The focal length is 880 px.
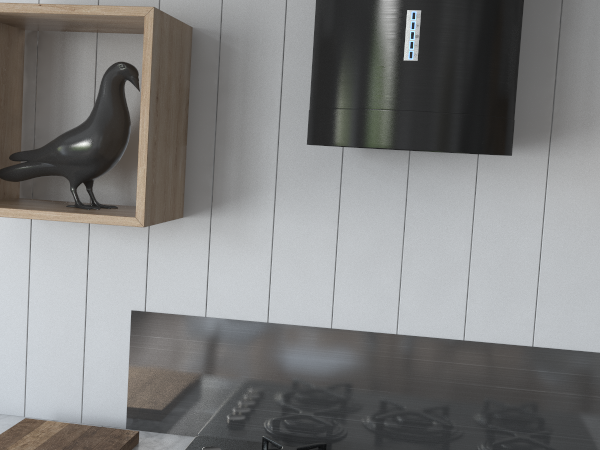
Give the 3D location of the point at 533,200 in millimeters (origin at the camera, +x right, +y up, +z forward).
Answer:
(521, 55, 1996)

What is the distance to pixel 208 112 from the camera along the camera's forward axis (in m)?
2.09

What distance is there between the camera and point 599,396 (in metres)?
2.01

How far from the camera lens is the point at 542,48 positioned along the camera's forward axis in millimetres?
1968

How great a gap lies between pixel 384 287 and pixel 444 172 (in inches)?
11.7

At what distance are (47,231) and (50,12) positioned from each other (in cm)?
59

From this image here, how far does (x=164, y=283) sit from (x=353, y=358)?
490 millimetres

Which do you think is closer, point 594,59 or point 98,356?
point 594,59

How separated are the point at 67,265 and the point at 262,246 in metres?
0.50

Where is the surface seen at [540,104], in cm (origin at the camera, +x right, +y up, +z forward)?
(53, 27, 198)

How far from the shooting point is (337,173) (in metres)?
2.06

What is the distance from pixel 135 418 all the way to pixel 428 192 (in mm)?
903

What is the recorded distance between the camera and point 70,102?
2.14 metres

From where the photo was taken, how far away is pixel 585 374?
6.58 feet

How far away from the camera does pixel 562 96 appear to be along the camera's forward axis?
197 centimetres

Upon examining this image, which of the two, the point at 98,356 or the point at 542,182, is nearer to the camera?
the point at 542,182

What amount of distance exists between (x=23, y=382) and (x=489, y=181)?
1246mm

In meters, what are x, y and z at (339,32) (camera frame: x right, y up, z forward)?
(0.07, 0.36, 1.67)

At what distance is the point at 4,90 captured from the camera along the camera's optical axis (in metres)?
2.06

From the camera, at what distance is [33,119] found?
7.08 feet
